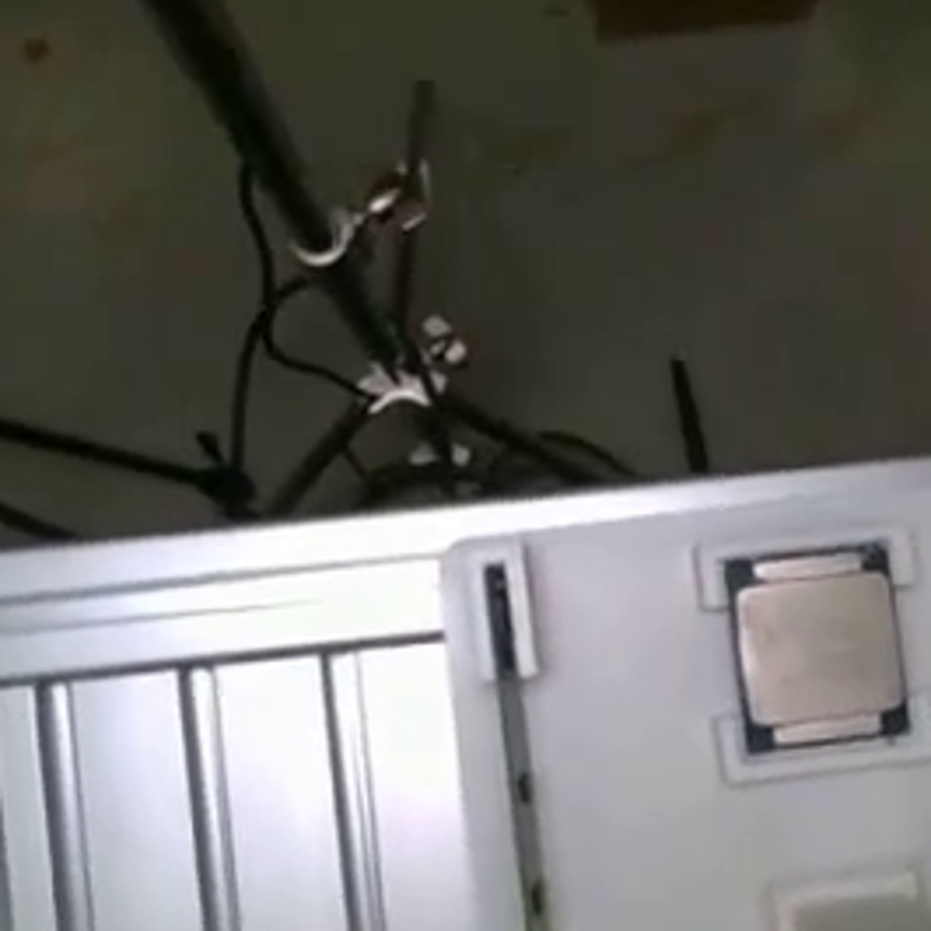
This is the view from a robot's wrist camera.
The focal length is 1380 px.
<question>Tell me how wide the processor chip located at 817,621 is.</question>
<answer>roughly 4.4 cm</answer>
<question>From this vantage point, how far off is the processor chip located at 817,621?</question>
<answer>roughly 36.9 cm</answer>
